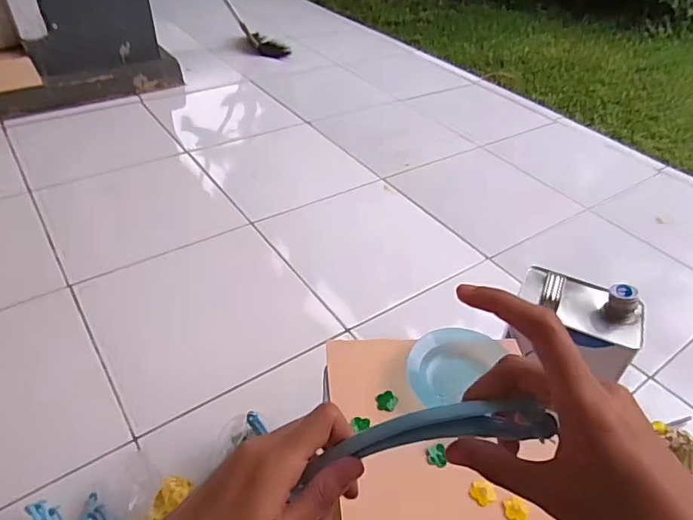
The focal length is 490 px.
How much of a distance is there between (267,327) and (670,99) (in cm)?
240.4

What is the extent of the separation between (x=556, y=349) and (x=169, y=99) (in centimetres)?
172.5

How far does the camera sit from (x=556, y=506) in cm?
20.8

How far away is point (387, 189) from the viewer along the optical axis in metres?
1.278

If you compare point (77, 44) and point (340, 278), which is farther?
point (77, 44)

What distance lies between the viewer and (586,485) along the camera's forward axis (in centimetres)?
19.9

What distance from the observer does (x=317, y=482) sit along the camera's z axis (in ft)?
0.812

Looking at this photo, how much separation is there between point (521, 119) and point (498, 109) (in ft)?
0.308

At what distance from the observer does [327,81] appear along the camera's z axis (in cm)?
190.4

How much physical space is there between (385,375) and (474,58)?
243.5 centimetres

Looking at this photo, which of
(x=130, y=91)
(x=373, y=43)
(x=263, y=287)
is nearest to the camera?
(x=263, y=287)

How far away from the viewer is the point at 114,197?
1522 mm

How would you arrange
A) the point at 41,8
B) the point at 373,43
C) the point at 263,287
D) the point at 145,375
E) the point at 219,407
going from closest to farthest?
the point at 219,407 → the point at 145,375 → the point at 263,287 → the point at 41,8 → the point at 373,43

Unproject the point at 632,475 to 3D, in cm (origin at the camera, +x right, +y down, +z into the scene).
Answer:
(11.2, 8.4, 19.0)

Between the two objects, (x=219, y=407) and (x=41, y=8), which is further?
(x=41, y=8)

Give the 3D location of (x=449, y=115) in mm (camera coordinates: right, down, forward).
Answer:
(369, -522, 1759)

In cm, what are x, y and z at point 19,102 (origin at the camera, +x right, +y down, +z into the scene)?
(-94.0, -45.5, 144.7)

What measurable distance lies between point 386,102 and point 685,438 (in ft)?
4.750

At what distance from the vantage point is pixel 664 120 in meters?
2.175

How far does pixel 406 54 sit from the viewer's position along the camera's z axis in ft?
6.456

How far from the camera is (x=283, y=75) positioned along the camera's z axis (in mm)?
1908

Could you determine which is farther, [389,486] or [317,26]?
[317,26]

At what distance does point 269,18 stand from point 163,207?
109.2cm
